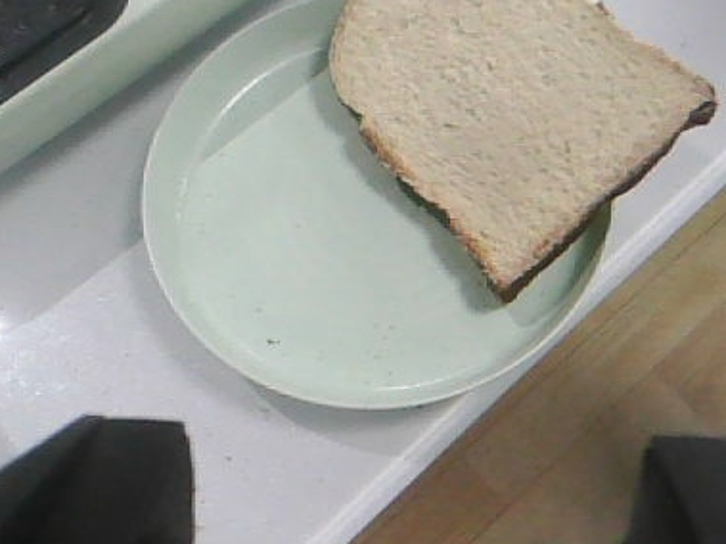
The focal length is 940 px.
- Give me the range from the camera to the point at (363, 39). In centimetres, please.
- The camera is 38.8 cm from the point at (363, 39).
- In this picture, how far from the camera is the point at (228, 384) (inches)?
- I'd say 14.3 in.
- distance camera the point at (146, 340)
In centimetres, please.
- Its depth is about 37.3 cm.
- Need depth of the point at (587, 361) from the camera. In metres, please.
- About 1.149 m.
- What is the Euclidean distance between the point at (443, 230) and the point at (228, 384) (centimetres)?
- Around 10.4 cm.
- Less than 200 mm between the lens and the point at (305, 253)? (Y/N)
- N.
